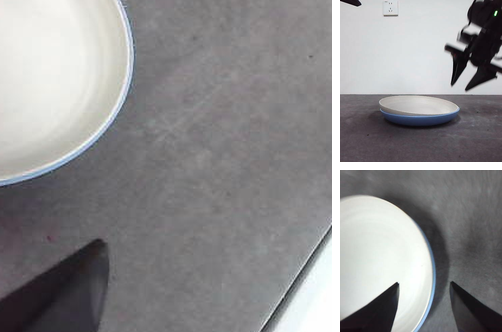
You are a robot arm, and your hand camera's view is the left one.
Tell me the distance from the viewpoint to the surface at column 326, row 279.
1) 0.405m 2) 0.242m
1
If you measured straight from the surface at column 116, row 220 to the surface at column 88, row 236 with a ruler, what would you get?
0.021m
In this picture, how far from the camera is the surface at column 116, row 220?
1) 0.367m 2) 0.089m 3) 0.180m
1
